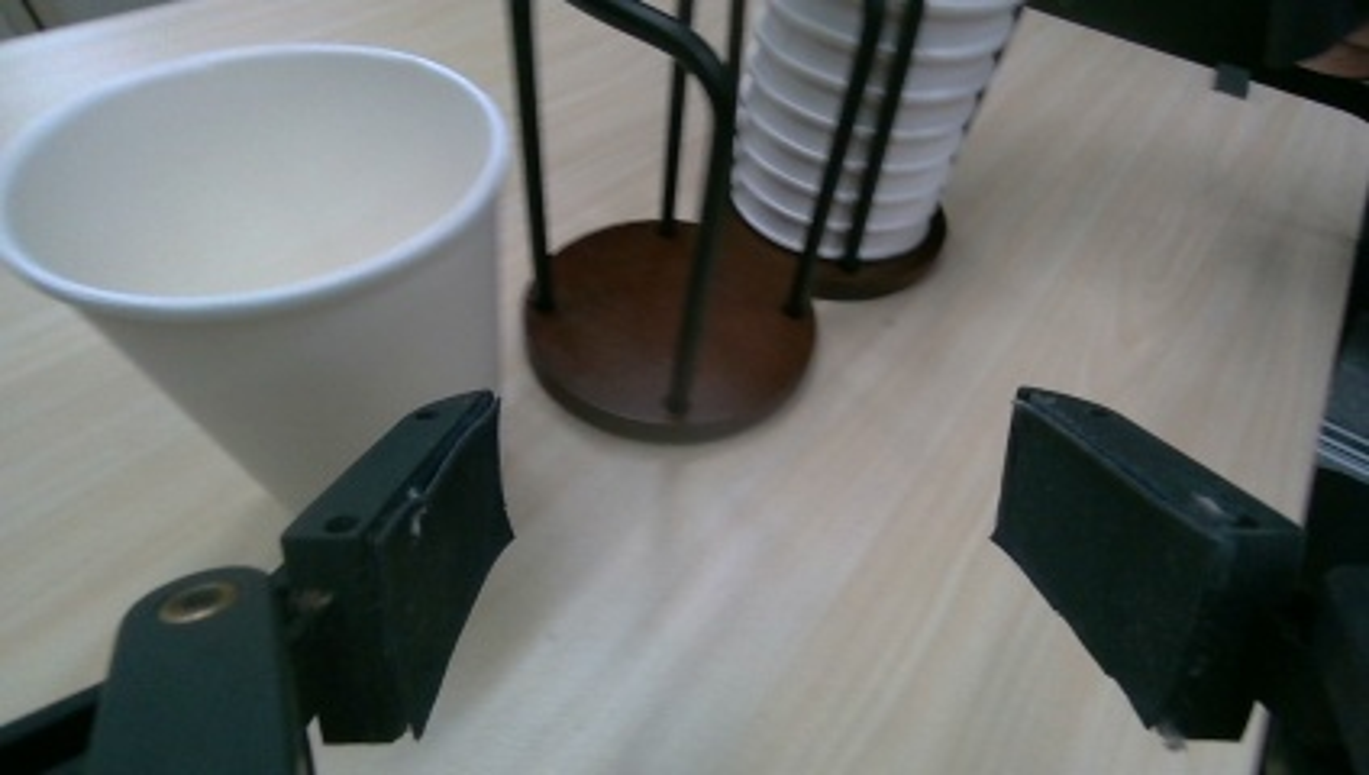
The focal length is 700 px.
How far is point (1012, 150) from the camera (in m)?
0.378
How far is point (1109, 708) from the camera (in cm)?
18.4
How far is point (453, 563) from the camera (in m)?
0.082
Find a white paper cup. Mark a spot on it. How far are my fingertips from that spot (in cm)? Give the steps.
Where the fingertips would meet: pixel (748, 427), depth ~ 11.2 cm
White paper cup: pixel (250, 201), depth ~ 16.7 cm
Forward = object depth - fingertip depth = 16.7 - 11.2 = 5.5 cm
Right of the fingertips ~ -11.4 cm
Down from the fingertips ~ -5.1 cm
Straight-line distance = sqrt(forward**2 + right**2 + down**2) = sqrt(5.5**2 + (-11.4)**2 + (-5.1)**2) = 13.6 cm
